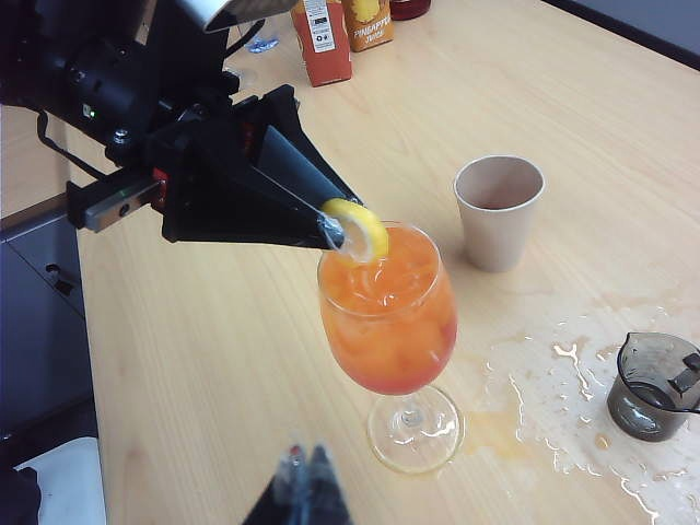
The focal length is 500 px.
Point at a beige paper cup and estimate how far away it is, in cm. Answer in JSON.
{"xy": [498, 213], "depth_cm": 41.6}
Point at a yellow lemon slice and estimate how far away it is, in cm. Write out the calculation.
Location: (360, 229)
Opposite edges: (345, 200), (373, 261)
Size in pixels = √((373 - 345)² + (261 - 200)²) = 67 px
Physical size ≈ 3.5 cm
Distance from the camera = focal length × physical size / size in pixels = 500 × 3.5 / 67 = 26.1 cm
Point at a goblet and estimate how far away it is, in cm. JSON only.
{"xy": [388, 317], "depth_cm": 23.8}
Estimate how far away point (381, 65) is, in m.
0.799
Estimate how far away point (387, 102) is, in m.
0.725
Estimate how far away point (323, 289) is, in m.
0.254
